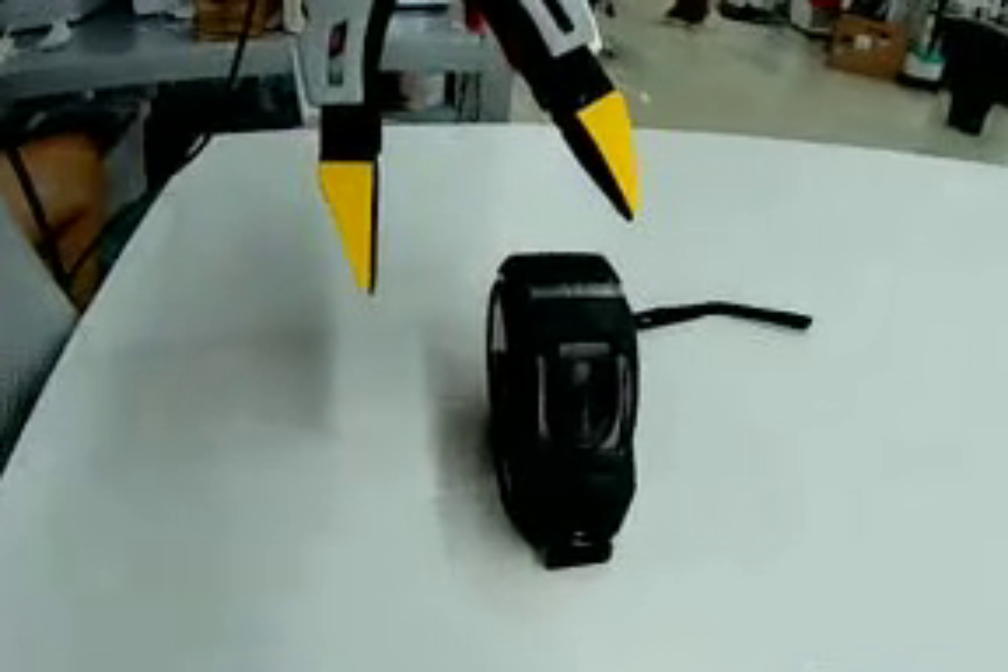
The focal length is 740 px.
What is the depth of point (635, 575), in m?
0.247
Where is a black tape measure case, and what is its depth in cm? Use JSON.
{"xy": [561, 323], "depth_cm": 23.3}
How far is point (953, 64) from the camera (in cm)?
376.4
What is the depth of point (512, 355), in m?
0.240
